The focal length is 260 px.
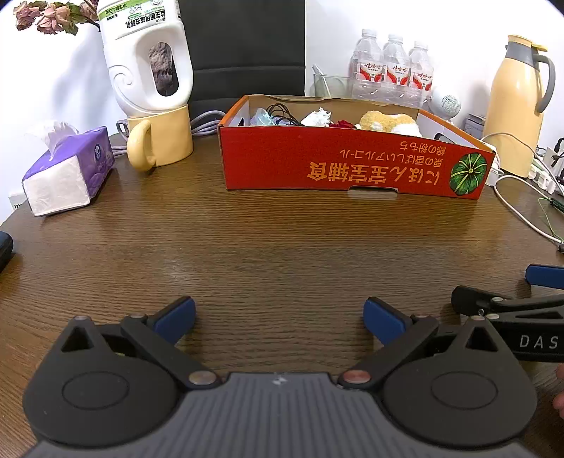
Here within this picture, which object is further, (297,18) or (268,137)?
(297,18)

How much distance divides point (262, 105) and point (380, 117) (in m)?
0.197

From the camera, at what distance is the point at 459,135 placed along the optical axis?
29.6 cm

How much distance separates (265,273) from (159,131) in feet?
0.831

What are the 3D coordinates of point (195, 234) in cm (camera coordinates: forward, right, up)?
(21.3, -7.1, 0.1)

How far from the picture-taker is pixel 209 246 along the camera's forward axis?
20.1 centimetres

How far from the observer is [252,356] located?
5.16 inches

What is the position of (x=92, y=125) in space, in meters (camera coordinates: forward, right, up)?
(0.537, -0.515, 0.302)

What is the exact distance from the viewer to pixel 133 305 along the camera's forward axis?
6.04 inches

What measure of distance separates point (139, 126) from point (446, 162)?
0.362 metres

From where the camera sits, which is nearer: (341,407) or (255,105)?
(341,407)

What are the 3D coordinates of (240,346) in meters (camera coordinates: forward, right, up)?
(0.136, -0.022, -0.061)

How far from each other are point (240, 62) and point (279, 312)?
433 mm

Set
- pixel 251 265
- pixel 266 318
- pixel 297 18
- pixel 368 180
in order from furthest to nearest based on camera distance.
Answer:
pixel 297 18 → pixel 368 180 → pixel 251 265 → pixel 266 318

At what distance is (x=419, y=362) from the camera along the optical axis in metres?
0.059

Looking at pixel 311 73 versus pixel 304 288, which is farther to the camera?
pixel 311 73

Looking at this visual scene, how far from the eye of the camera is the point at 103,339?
6.6 centimetres

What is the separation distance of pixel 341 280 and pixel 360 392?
0.406ft

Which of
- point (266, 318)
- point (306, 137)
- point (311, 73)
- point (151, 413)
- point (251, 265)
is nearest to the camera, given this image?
point (151, 413)

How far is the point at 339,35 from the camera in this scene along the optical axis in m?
0.431

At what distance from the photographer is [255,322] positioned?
0.149m

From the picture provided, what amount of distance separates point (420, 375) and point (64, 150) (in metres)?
0.362

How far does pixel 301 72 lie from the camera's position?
396 millimetres
